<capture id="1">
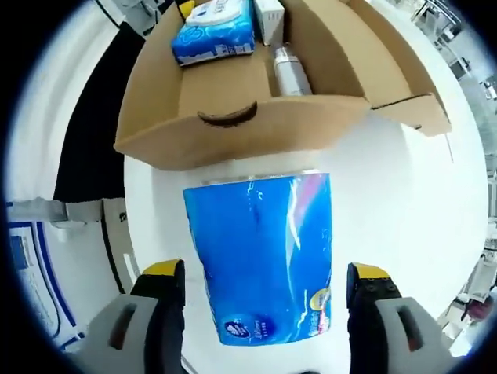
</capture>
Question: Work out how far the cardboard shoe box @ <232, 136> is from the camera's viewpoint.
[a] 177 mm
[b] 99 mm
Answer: b

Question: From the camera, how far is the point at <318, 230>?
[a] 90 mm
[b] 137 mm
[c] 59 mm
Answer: a

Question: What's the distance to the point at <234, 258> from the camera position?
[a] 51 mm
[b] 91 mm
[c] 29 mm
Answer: b

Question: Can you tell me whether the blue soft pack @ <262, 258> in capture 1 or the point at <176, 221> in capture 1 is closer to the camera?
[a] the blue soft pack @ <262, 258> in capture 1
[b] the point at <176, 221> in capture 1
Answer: a

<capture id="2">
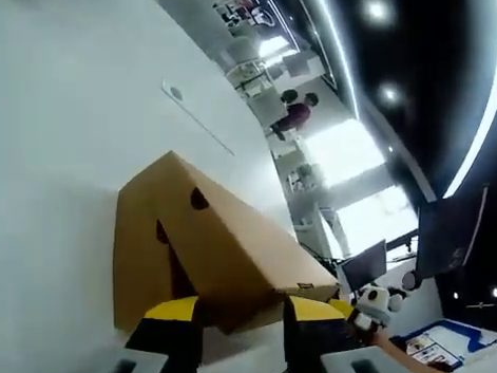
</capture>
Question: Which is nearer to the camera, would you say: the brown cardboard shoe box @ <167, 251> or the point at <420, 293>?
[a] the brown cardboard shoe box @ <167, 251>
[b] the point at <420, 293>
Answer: a

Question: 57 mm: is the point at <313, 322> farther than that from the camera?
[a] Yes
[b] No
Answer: a

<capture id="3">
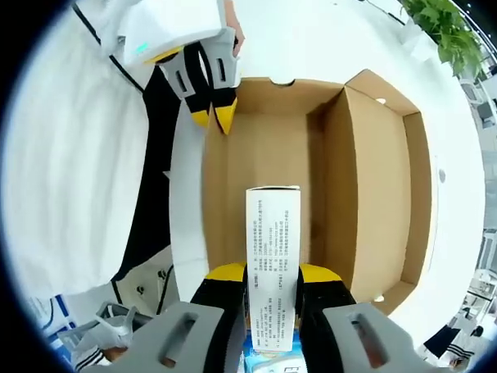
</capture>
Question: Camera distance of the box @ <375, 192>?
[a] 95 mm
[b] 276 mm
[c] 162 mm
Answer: c

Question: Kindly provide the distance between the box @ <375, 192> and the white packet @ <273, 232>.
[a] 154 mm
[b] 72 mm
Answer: a

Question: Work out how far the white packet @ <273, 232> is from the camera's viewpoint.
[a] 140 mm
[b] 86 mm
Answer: b

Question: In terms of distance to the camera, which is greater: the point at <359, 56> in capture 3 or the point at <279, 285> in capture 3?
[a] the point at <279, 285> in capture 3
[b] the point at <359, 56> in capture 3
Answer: b

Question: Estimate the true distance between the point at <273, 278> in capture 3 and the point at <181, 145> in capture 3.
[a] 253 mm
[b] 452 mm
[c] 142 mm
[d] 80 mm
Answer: a

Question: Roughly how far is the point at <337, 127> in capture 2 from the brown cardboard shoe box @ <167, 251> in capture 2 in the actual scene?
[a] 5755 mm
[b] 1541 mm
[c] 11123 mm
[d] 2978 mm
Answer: a

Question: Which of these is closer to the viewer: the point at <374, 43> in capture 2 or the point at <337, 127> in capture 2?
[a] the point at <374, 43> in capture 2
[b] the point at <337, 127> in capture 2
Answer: a

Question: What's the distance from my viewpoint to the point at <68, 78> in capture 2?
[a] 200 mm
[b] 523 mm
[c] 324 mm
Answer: a

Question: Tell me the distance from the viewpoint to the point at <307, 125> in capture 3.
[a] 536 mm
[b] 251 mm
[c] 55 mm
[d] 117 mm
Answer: b

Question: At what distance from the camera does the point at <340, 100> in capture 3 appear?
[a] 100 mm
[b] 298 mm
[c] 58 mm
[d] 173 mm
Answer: d

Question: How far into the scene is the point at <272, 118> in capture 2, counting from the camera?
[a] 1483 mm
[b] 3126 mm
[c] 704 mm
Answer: b

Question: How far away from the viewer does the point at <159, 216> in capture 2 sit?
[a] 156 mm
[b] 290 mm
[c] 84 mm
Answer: a

